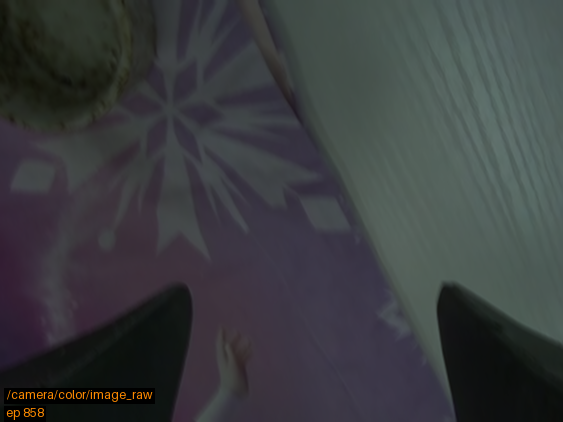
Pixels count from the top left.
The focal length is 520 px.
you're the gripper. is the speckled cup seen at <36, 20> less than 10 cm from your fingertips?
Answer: no
